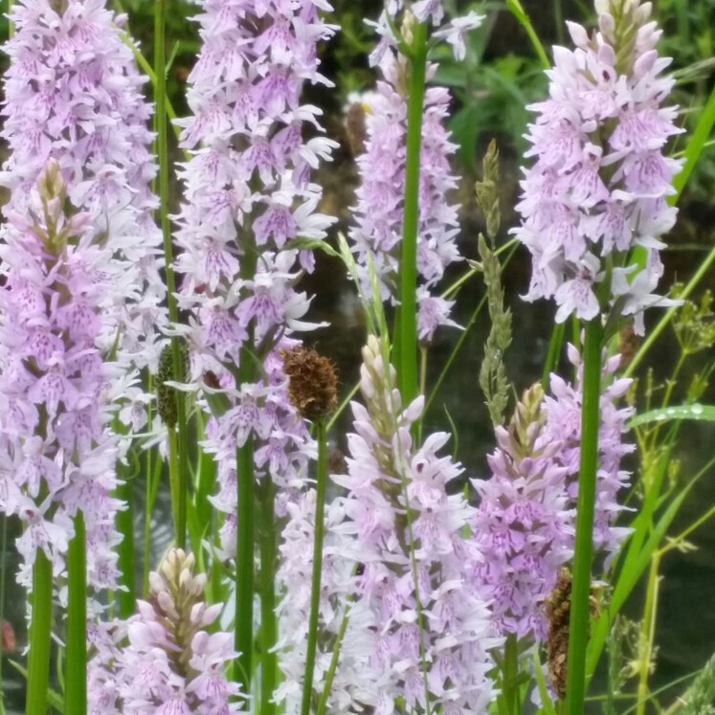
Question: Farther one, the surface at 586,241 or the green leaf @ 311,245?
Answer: The green leaf @ 311,245.

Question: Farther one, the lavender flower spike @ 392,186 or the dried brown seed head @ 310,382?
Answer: The lavender flower spike.

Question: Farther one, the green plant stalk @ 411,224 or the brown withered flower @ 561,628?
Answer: The green plant stalk.

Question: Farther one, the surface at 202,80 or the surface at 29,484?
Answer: The surface at 202,80.

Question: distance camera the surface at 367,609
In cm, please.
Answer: Around 49.6cm.

